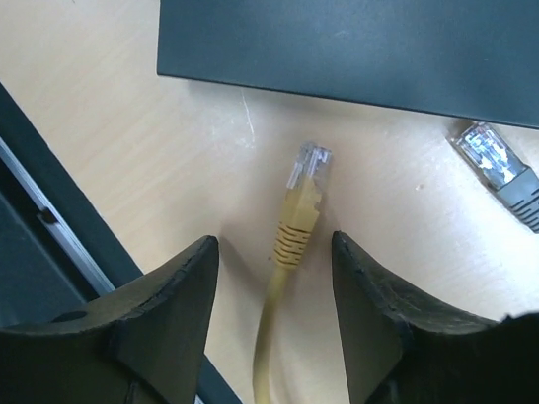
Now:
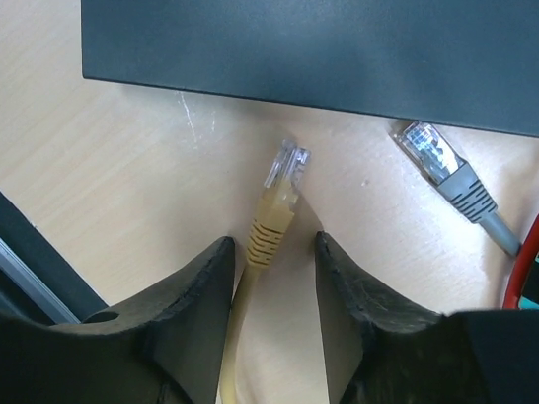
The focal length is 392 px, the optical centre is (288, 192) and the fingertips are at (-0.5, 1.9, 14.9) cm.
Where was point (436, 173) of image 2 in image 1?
[496, 177]
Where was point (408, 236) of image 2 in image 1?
[463, 244]
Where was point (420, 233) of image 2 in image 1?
[476, 242]
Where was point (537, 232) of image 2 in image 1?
out of view
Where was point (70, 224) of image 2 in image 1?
[133, 217]
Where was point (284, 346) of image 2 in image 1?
[323, 354]
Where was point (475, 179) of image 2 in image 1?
[538, 185]
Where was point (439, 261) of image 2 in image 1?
[497, 273]
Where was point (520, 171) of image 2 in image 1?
out of view
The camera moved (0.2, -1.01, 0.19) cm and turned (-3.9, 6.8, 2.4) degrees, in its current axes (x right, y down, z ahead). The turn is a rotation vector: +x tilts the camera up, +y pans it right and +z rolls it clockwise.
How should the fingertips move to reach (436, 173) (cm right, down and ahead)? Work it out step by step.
In image 1: (496, 177)
Lens distortion: small
Corrected for the turn = (496, 177) rotated by (3.9, -6.8, -2.4) degrees = (439, 144)
Shift in y = 144 - 173 = -29 px
Pixels from centre = 144 - 192 = -48 px
Depth = (focal length × move down - pixels from centre × move ahead) / shift = (392 × (-1.01) - (-48) × 0.19) / (-29) = (-395.92 - (-9.12)) / (-29) = -386.8 / (-29) = 13.3 cm
Right of the camera = (x - centre x) × depth / focal length = (436 - 288) × 13.3 / 392 = 5.0 cm
Down from the camera = (y - centre y) × depth / focal length = (173 - 192) × 13.3 / 392 = -0.6 cm
Offset = (right, down, depth) - fingertips = (5.0, -0.6, 13.3) - (-0.5, 1.9, 14.9) = (5.5, -2.5, -1.6) cm
Would closing now pinch that exact spot? no
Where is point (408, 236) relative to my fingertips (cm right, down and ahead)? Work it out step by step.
In image 1: (463, 244)
Lens distortion: small
Corrected for the turn = (463, 244) rotated by (3.9, -6.8, -2.4) degrees = (410, 209)
Shift in y = 209 - 236 = -27 px
Pixels from centre = 209 - 192 = 17 px
Depth = (focal length × move down - pixels from centre × move ahead) / shift = (392 × (-1.01) - 17 × 0.19) / (-27) = (-395.92 - 3.23) / (-27) = -399.15 / (-27) = 14.8 cm
Right of the camera = (x - centre x) × depth / focal length = (408 - 288) × 14.8 / 392 = 4.5 cm
Down from the camera = (y - centre y) × depth / focal length = (236 - 192) × 14.8 / 392 = 1.7 cm
Offset = (right, down, depth) - fingertips = (4.5, 1.7, 14.8) - (-0.5, 1.9, 14.9) = (5.0, -0.2, -0.1) cm
Would closing now pinch that exact spot? no
